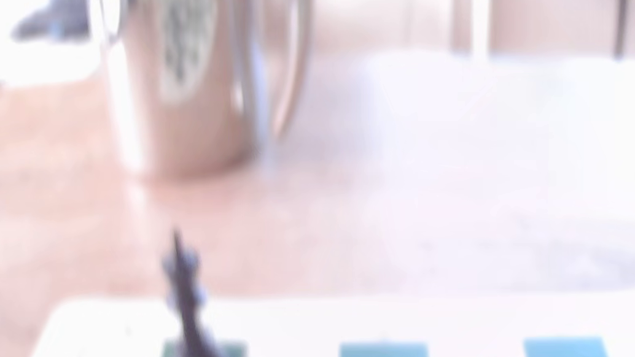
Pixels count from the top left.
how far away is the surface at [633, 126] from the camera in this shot Its depth is about 46.5 cm.
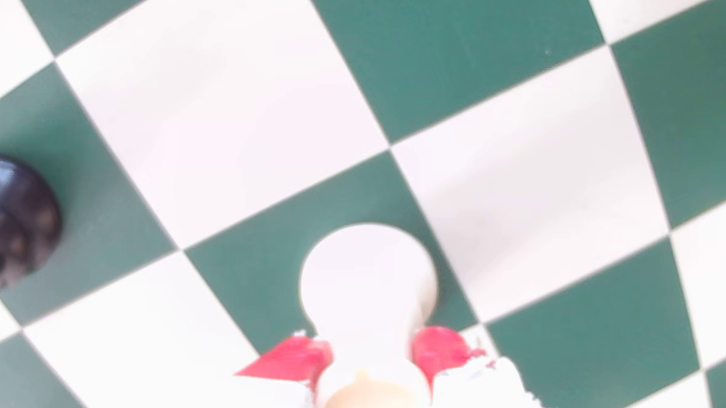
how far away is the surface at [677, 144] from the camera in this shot Its depth is about 11.6 cm.
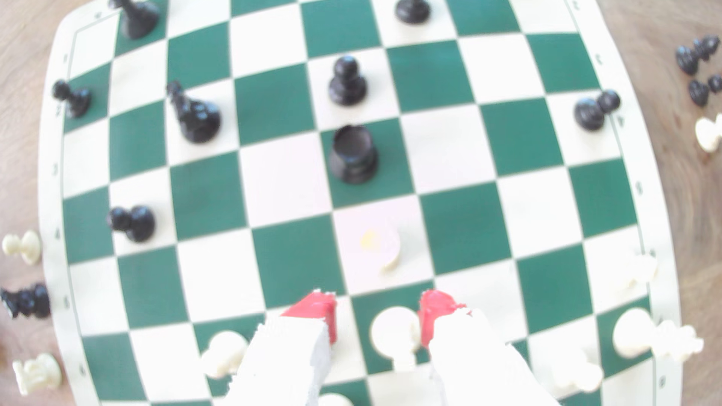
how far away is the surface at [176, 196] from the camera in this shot Its depth is about 20.0 cm.
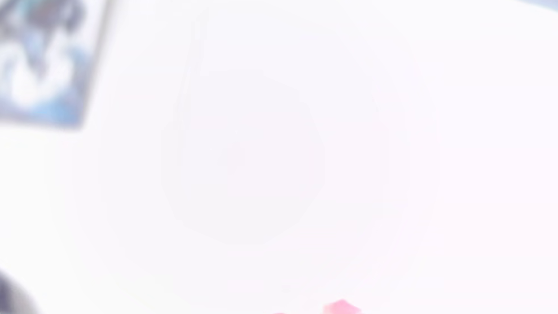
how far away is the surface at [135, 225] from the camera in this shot Its depth is about 167.6 cm.
